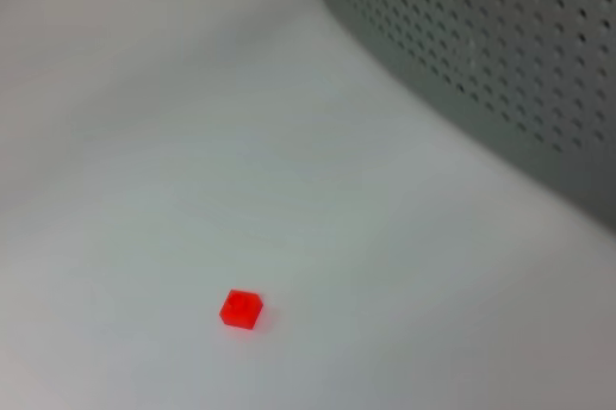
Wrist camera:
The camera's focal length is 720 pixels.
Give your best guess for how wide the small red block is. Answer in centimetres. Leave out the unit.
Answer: 1.8
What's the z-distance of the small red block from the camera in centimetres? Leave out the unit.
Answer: 35.3
